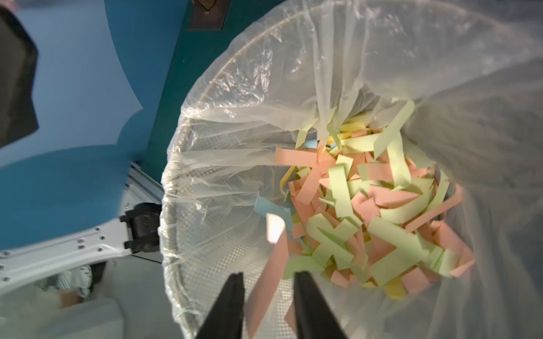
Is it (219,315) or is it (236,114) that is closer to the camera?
(219,315)

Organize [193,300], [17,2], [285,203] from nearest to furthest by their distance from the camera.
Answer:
[193,300] → [285,203] → [17,2]

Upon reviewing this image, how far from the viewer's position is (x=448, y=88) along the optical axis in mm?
110

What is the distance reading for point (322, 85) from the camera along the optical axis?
0.561 ft

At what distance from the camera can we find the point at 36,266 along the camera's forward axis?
1.135 ft

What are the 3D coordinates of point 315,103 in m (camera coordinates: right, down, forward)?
(0.039, -0.056, 0.193)

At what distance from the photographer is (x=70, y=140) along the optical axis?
1.763 ft

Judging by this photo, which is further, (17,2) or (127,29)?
(127,29)

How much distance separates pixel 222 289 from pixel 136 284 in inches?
28.72

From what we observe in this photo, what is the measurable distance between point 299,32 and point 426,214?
0.206m

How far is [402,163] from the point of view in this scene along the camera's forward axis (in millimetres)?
242

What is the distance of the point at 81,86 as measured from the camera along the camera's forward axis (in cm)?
51.8

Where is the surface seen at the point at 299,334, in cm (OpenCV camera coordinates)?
(1.0, 5.7, 8.1)

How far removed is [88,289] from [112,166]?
437 millimetres

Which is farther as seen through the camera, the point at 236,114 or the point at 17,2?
the point at 17,2

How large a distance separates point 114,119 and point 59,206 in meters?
0.265

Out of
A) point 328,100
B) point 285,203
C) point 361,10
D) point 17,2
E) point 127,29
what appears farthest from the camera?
point 127,29

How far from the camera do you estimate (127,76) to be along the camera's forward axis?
0.589 meters

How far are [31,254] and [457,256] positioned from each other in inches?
22.76

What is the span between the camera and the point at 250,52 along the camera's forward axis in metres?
0.150

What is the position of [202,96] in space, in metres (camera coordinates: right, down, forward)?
(-0.053, -0.053, 0.163)

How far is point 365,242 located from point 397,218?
1.69 inches

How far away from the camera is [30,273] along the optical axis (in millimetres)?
343
